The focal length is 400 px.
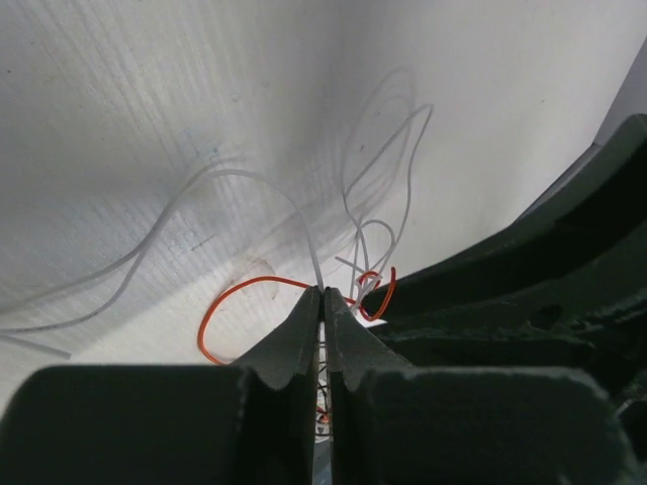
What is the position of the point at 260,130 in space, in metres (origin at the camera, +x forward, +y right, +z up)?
(0.138, -0.023, 0.041)

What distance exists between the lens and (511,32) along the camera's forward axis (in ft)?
0.714

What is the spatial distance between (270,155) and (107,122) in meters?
0.058

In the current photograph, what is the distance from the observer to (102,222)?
11.7cm

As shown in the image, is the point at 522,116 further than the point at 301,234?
Yes

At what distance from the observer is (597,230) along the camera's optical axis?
12.4cm

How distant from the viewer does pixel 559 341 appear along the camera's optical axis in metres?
0.110

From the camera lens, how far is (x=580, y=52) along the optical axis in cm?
30.7

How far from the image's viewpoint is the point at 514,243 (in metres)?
0.139

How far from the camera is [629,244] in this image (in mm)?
97

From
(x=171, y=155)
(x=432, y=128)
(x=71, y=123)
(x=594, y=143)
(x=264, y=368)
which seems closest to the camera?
(x=264, y=368)

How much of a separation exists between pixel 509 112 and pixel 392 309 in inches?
7.42

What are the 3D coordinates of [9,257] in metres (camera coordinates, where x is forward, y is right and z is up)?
(0.105, -0.084, -0.002)

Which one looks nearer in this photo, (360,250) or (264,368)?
(264,368)

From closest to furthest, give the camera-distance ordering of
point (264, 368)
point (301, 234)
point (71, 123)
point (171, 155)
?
point (264, 368) < point (71, 123) < point (171, 155) < point (301, 234)

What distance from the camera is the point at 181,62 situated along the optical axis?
107 millimetres

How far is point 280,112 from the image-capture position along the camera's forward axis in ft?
0.459

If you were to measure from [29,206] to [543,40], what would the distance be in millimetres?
289

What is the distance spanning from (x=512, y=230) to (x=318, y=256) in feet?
0.322

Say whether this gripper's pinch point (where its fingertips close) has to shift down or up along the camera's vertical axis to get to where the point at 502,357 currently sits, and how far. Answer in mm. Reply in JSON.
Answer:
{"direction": "down", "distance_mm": 18}

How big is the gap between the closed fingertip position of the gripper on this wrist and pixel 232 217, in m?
0.045

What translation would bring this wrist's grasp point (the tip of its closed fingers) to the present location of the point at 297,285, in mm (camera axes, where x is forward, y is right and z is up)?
(62, -13, -2)

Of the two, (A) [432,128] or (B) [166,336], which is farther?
(A) [432,128]

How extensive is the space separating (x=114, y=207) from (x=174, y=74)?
43 mm

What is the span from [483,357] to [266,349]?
0.266 feet

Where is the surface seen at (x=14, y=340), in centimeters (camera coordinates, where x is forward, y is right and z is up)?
(11.9, -9.4, -2.8)

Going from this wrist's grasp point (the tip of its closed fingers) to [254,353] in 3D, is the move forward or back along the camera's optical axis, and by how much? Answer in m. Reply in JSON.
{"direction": "back", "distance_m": 0.064}
